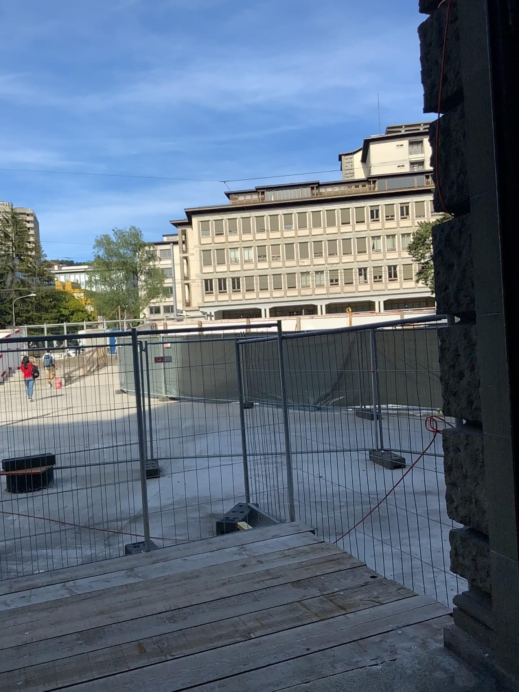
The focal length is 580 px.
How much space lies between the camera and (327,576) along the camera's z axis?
3859 millimetres

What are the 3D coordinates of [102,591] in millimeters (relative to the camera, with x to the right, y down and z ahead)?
(-1021, 1663, 3781)

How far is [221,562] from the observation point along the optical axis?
13.7 feet

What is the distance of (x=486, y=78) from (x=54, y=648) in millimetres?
3404

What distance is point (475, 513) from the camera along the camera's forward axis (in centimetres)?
264

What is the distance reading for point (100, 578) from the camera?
401cm

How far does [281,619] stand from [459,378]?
1.72 m

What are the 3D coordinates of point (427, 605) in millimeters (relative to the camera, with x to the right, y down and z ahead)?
(966, 1529, 3301)

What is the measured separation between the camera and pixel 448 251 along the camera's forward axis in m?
2.69

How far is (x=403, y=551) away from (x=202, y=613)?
6.83ft

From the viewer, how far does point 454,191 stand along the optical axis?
261 cm

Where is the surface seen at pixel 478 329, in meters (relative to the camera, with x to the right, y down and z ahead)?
(0.94, -0.04, 2.47)

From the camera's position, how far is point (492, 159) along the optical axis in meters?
2.18

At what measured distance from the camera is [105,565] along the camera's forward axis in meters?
4.28

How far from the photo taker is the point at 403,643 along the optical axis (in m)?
2.93
